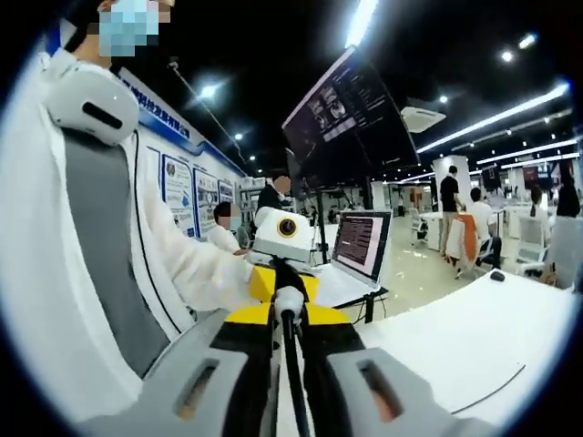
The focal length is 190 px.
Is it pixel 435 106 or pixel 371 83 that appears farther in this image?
pixel 435 106

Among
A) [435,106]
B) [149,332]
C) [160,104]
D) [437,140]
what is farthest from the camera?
[437,140]

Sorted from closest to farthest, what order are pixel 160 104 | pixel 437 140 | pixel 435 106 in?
pixel 160 104 → pixel 435 106 → pixel 437 140

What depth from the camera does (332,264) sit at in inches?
32.31

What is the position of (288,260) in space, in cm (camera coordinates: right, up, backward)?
(-0.5, -5.7, -25.6)

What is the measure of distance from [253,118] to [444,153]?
564.2cm

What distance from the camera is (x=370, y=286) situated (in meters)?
0.544

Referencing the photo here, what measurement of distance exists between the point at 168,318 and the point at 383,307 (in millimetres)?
2190

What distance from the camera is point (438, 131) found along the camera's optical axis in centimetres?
310.6

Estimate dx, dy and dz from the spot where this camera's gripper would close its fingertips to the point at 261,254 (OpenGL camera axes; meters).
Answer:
(-0.045, 0.013, -0.131)

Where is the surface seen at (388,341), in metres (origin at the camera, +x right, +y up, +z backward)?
(0.291, -0.371, -0.434)

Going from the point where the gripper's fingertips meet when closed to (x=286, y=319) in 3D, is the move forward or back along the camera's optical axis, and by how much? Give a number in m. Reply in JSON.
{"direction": "back", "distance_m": 0.021}

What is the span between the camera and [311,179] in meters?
0.862

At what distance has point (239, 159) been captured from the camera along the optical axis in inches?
164.48

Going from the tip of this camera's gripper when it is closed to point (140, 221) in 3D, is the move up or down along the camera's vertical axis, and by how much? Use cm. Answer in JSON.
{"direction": "up", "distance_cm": 5.7}

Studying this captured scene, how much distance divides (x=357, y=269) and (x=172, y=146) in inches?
93.93

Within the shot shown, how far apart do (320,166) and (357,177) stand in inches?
7.74

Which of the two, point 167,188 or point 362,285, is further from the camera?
point 167,188

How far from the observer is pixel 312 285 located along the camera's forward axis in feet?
0.534

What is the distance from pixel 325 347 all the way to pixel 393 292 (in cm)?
261.5

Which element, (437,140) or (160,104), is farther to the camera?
(437,140)

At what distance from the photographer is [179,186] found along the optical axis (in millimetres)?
2045

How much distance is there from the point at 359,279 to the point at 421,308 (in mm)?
301

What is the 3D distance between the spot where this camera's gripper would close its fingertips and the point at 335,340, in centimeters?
6.1

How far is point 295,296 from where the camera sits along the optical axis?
0.120 m

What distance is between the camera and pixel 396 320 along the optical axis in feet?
1.731

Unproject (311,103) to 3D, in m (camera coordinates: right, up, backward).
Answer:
(0.070, 0.398, -0.574)
